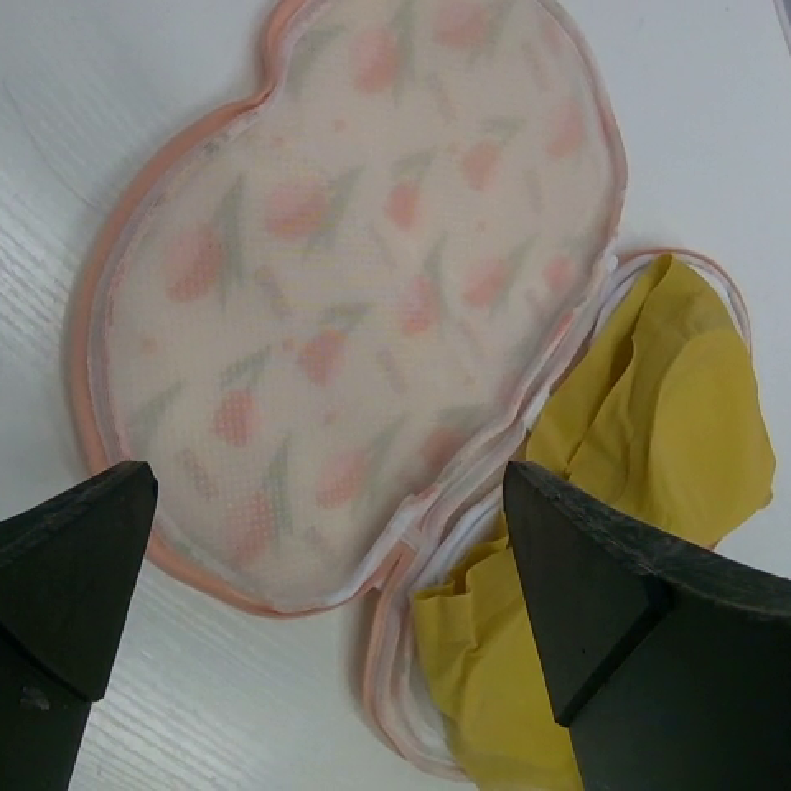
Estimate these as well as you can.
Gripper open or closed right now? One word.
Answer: Open
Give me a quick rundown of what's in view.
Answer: A soft zip-up case with pink trim lies open on a pale surface, its rounded flap showing a faded pink tulip print through mesh. Mustard-yellow fabric is bunched up in the other half, at lower right. Two dark gripper fingers come in from the bottom left and bottom right.
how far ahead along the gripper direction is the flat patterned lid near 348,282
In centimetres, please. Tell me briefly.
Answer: The flat patterned lid near 348,282: 12.7 cm.
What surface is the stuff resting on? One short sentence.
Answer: It's on a white or pale grey surface with faint wood-like grain.
